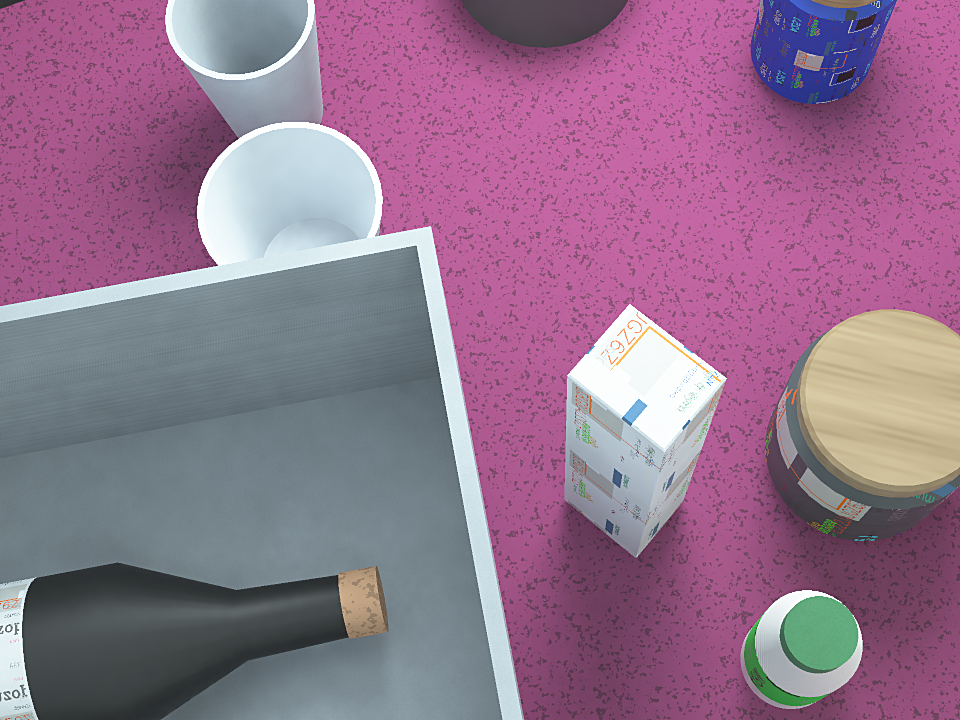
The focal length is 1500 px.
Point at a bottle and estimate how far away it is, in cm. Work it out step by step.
Location: (801, 650)
Edges: (764, 613), (837, 687)
Apparent size = sqrt((837 - 764)^2 + (687 - 613)^2) = 104 px
True size: about 4.2 cm
Distance = focal length * true size / apparent size = 1500 * 4.2 / 104 = 60.6 cm
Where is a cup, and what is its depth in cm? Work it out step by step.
Location: (287, 193)
Edges: (198, 203), (375, 170)
Apparent size = sqrt((375 - 198)^2 + (203 - 170)^2) = 180 px
True size: about 8.4 cm
Distance = focal length * true size / apparent size = 1500 * 8.4 / 180 = 70.0 cm
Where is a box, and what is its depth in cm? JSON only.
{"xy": [636, 428], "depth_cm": 53.2}
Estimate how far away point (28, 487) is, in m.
0.739
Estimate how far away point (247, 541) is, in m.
0.725
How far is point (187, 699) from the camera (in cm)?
66.5
